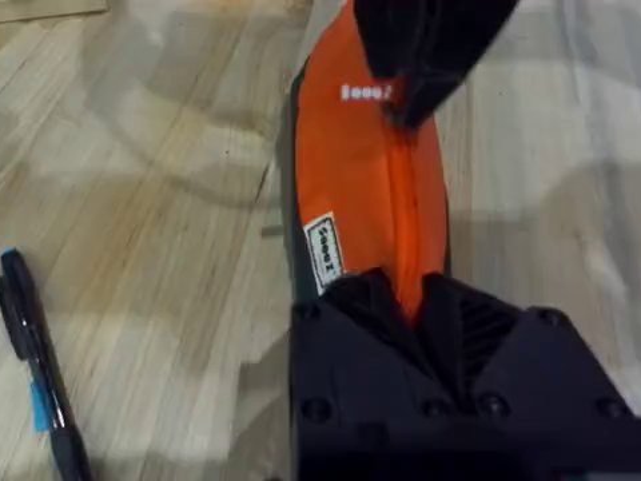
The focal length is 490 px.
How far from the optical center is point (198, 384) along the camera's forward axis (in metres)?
0.231

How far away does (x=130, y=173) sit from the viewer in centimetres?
28.0

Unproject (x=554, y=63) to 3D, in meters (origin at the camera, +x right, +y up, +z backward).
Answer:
(0.196, 0.149, -0.430)

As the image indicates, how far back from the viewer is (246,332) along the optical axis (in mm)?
249

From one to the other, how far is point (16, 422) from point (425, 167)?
21.1 cm

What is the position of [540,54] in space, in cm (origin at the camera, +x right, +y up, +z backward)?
(18.5, 15.8, -43.2)

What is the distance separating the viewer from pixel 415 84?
172 mm

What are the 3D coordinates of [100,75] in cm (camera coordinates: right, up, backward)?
(-14.5, 10.9, -31.1)

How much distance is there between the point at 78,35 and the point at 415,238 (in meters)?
0.280

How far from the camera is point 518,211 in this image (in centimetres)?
33.5

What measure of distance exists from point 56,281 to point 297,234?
12.7 centimetres

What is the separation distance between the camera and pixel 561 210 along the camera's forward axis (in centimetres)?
34.5

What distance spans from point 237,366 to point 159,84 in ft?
0.645

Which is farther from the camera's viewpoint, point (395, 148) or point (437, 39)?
point (395, 148)

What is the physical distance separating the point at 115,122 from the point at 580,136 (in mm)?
338

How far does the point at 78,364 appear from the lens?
222mm

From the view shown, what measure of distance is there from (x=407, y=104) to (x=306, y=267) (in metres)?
0.098

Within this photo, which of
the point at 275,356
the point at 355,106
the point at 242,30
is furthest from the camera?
the point at 242,30

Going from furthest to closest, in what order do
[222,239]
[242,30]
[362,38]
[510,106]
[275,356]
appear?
[510,106]
[242,30]
[222,239]
[275,356]
[362,38]

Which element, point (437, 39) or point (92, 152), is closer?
point (437, 39)

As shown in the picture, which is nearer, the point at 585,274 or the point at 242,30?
the point at 585,274

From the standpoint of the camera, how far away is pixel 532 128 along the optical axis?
14.98 inches

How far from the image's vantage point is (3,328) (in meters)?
0.221
